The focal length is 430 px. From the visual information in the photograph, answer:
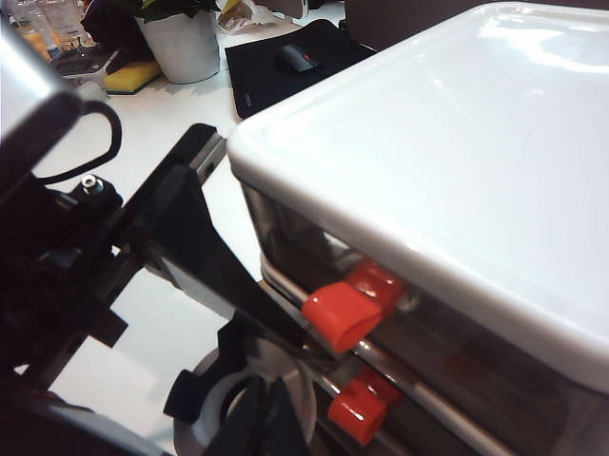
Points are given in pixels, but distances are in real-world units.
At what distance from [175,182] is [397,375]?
0.341 ft

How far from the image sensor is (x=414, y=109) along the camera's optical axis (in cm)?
14.3

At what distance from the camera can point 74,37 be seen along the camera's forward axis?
109.3 centimetres

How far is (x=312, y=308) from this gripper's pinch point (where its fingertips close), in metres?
0.03

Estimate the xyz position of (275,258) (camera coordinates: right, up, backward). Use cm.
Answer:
(-1.3, -1.2, -16.1)

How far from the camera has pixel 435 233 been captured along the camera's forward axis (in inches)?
3.90

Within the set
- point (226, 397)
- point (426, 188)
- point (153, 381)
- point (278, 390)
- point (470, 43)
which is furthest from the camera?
point (153, 381)

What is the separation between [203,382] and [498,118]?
0.406 feet

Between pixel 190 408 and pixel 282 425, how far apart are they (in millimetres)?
64

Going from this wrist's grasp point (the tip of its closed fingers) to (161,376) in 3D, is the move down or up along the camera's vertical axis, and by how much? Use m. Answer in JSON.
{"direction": "down", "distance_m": 0.089}

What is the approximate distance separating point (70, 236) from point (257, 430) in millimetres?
101

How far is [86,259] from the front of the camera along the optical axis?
151mm

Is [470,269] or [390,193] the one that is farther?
[390,193]

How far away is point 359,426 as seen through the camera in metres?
0.14

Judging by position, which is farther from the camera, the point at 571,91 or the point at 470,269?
the point at 571,91

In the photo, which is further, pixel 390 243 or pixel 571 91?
pixel 571 91

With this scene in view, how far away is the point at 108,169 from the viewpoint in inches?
25.90

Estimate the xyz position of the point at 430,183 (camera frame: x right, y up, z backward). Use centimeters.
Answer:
(3.1, 1.1, -11.3)

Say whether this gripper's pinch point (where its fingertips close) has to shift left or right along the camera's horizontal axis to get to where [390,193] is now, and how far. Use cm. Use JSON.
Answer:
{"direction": "right", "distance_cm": 3.0}

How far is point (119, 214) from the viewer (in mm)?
150

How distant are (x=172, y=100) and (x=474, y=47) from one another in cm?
76.0

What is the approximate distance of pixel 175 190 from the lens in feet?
0.53

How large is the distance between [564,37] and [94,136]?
2.482 feet

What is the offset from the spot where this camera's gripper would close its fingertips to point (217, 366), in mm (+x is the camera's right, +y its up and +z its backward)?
(-22, -9, -48)

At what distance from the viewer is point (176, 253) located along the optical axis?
0.488 ft

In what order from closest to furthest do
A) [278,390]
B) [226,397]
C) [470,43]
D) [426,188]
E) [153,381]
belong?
[278,390], [426,188], [226,397], [470,43], [153,381]

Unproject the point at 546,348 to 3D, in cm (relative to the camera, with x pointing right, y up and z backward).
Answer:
(4.4, -2.2, -8.0)
